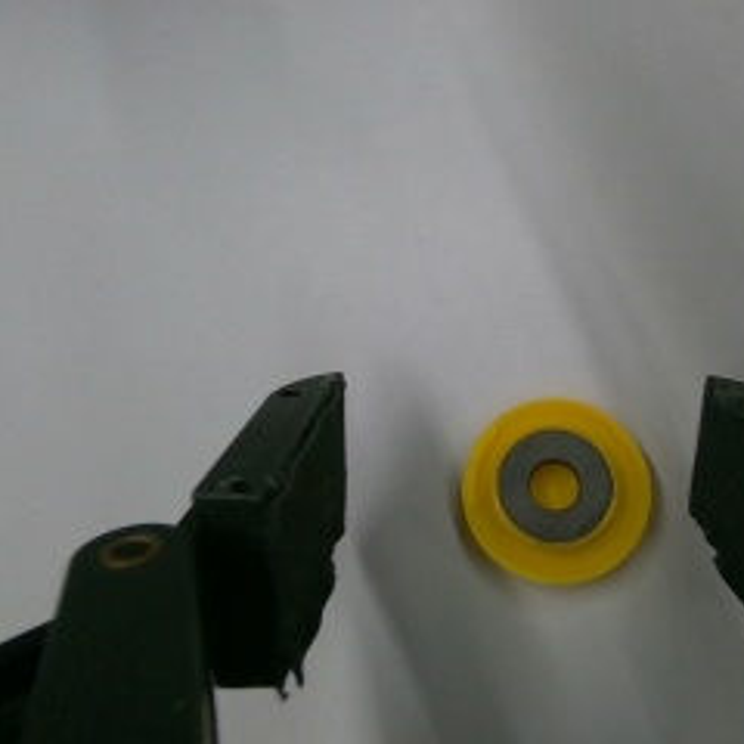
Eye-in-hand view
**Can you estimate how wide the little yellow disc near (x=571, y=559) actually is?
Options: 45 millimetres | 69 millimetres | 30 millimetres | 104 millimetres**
30 millimetres

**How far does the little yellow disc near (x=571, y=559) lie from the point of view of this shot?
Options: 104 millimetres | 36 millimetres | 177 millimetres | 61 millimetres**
104 millimetres

